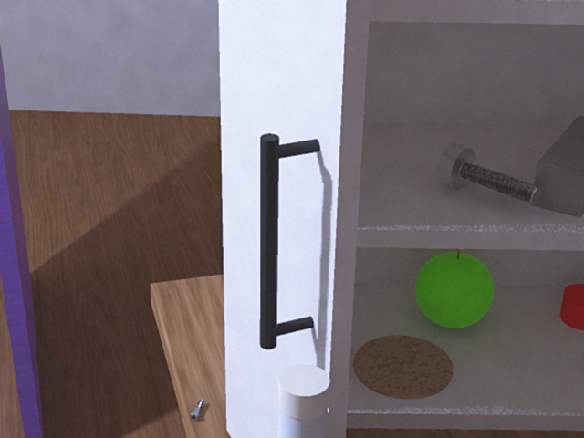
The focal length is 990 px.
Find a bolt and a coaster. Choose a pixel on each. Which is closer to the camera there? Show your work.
Bolt: at (466, 170), depth ≈ 84.2 cm
Coaster: at (402, 367), depth ≈ 93.9 cm
Comparison: 84.2 < 93.9
Closer: bolt
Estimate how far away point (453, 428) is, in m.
0.895
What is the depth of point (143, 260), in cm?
274.7
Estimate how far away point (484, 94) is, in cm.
97.1
